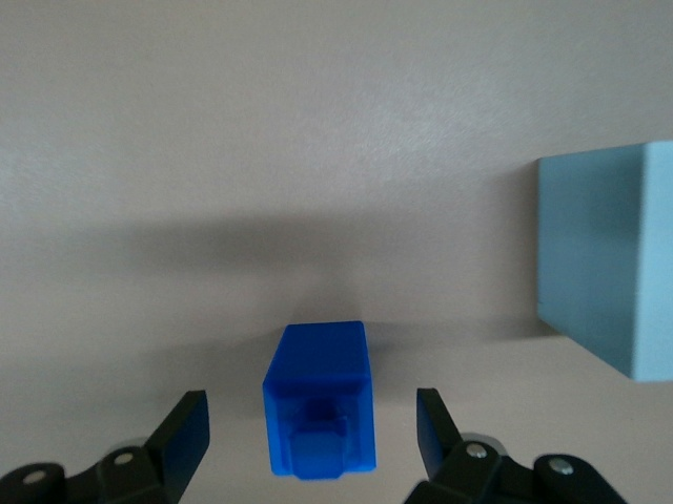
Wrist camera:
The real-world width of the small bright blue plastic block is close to 44 mm.
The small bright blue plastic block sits 163 mm from the camera.
